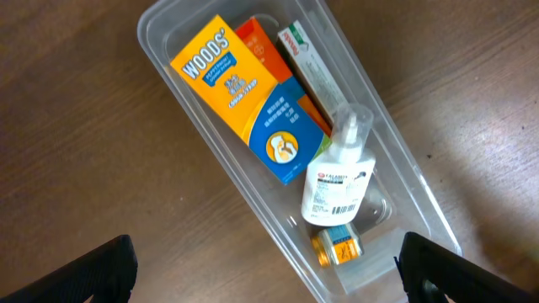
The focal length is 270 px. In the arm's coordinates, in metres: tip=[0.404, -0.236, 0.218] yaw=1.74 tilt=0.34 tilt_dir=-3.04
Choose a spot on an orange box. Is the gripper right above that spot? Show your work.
Orange box: pixel (251, 34)
Where the gripper would land: (265, 171)
Offset right in the image ~ -0.014 m
Offset up in the image ~ 0.124 m
Image right, in the arm's axes = (cos(yaw), sin(yaw)) = (cos(1.74), sin(1.74)) = (-0.168, 0.986)
Image up, in the arm's axes = (-sin(yaw), cos(yaw)) = (-0.986, -0.168)
Move = offset right * image right + offset up * image up = -0.014 * (-0.168, 0.986) + 0.124 * (-0.986, -0.168) = (-0.120, -0.035) m
New position = tip + move = (0.404, -0.236) + (-0.120, -0.035) = (0.284, -0.271) m
Length of the move = sqrt((-0.120)**2 + (-0.035)**2) = 0.125 m
Lined up (within 0.02 m)? 0.125 >= 0.02, so no
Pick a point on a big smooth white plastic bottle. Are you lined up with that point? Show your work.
Big smooth white plastic bottle: pixel (339, 171)
Where the gripper would land: (265, 171)
Offset right in the image ~ 0.067 m
Offset up in the image ~ -0.001 m
Image right, in the arm's axes = (cos(yaw), sin(yaw)) = (cos(1.74), sin(1.74)) = (-0.168, 0.986)
Image up, in the arm's axes = (-sin(yaw), cos(yaw)) = (-0.986, -0.168)
Move = offset right * image right + offset up * image up = 0.067 * (-0.168, 0.986) + (-0.001) * (-0.986, -0.168) = (-0.010, 0.066) m
New position = tip + move = (0.404, -0.236) + (-0.010, 0.066) = (0.394, -0.170) m
Length of the move = sqrt((-0.010)**2 + 0.066**2) = 0.067 m
Lined up (within 0.02 m)? 0.067 >= 0.02, so no
